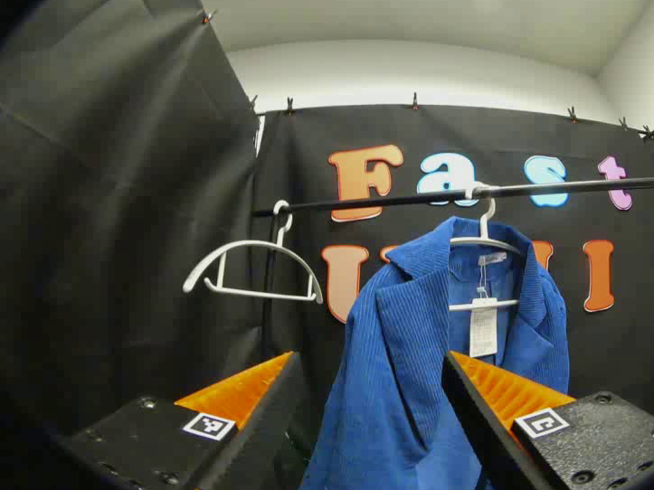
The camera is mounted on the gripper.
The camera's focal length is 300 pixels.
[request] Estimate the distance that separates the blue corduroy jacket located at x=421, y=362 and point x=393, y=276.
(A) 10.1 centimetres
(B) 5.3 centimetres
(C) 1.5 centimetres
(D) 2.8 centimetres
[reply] (A)
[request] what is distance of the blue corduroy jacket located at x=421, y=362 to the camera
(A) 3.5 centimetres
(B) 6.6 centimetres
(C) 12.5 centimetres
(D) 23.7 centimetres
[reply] (D)
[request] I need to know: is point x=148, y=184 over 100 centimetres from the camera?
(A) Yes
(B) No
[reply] (B)
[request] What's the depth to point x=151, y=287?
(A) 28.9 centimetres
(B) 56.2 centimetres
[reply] (B)
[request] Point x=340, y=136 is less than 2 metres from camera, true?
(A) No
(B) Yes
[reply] (B)
